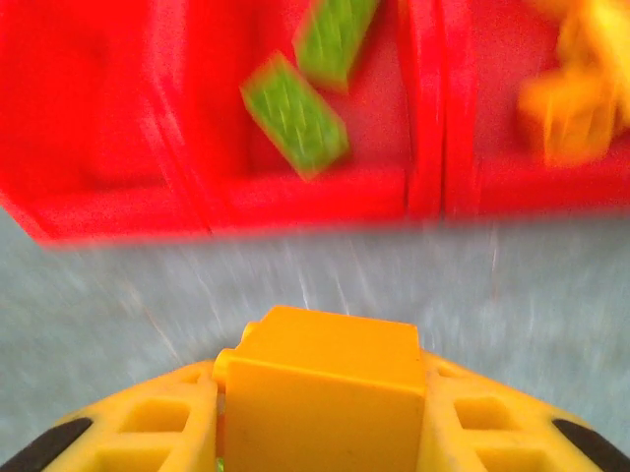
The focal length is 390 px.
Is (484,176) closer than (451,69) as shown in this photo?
No

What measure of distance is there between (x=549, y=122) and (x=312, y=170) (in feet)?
0.390

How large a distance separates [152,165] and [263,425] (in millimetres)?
227

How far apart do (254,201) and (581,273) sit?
170 mm

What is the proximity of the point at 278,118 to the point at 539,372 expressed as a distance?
19.2cm

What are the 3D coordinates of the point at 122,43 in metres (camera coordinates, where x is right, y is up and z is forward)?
(-0.145, 0.140, 0.282)

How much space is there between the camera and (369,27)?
22.5cm

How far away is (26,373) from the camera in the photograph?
0.260 m

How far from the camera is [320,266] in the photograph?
22.5 cm

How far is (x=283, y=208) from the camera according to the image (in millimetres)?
195

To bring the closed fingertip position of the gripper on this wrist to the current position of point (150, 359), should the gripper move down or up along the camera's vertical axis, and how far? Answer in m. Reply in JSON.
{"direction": "down", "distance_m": 0.045}

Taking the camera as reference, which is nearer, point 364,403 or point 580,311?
point 364,403

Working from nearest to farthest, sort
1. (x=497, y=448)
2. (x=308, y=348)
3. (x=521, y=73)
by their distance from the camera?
(x=497, y=448) < (x=308, y=348) < (x=521, y=73)

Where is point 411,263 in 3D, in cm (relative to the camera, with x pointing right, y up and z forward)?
(5.2, -1.7, 21.4)

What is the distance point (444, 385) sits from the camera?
0.075 meters

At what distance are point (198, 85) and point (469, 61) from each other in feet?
0.396

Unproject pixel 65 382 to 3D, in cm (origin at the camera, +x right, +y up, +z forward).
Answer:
(-16.8, -9.9, 25.2)

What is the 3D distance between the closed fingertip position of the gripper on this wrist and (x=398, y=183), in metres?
0.107

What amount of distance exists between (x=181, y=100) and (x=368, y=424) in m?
0.152

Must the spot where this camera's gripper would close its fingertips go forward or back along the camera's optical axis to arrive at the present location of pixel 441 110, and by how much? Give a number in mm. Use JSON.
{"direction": "forward", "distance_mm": 55}

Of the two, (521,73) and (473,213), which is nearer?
(473,213)

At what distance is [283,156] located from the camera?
9.23 inches

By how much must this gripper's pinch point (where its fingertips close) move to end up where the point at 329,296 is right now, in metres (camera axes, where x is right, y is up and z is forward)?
(0.006, -0.001, 0.128)

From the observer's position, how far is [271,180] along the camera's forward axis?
19.2 cm

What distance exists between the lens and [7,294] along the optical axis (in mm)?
275

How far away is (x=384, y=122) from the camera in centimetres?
22.5

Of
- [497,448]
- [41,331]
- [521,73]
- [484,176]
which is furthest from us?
[41,331]
